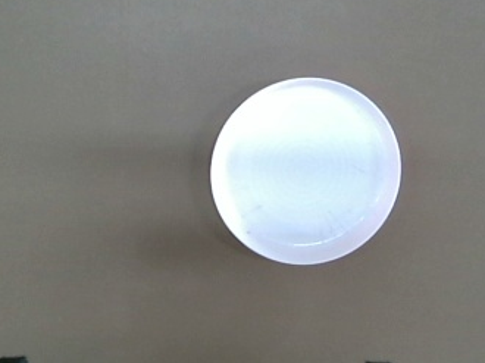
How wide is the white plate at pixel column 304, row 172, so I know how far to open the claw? roughly 184 mm
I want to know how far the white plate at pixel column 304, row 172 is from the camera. roughly 562 mm
